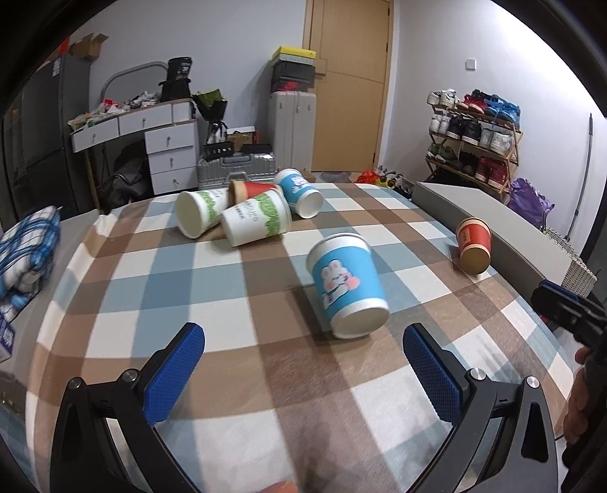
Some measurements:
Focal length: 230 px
Question: Scanning the image from right to left, is the red cup seen at (473,233) passed before the blue rabbit-print paper cup seen at (340,264)?
Answer: Yes

Question: To shrink the gap between the blue rabbit-print paper cup seen at (340,264) and the red cup seen at (473,233), which way in the picture should the blue rabbit-print paper cup seen at (340,264) be slid, right or left?
Answer: Right

Question: Would the blue rabbit-print paper cup seen at (340,264) need a longer hook than the red cup seen at (473,233) to pull it in to the camera?
Answer: No

